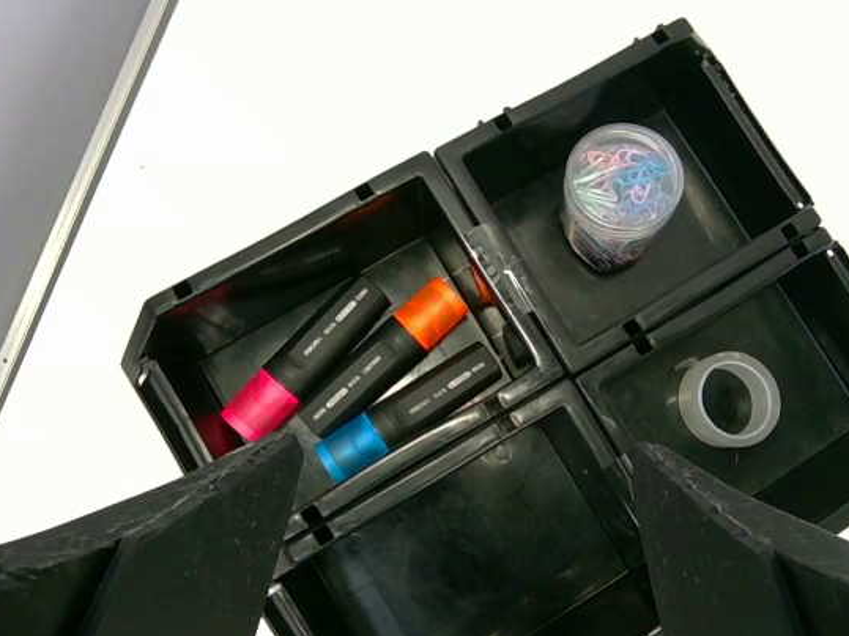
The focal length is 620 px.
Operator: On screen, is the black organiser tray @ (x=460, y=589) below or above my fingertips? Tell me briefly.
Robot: In the frame, the black organiser tray @ (x=460, y=589) is below the fingertips.
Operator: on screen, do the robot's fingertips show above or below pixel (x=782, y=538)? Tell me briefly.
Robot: The robot's fingertips appear above pixel (x=782, y=538) in the picture.
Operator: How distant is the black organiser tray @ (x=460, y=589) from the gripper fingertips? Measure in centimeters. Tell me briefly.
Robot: The black organiser tray @ (x=460, y=589) lies roughly 20.4 cm from the fingertips.
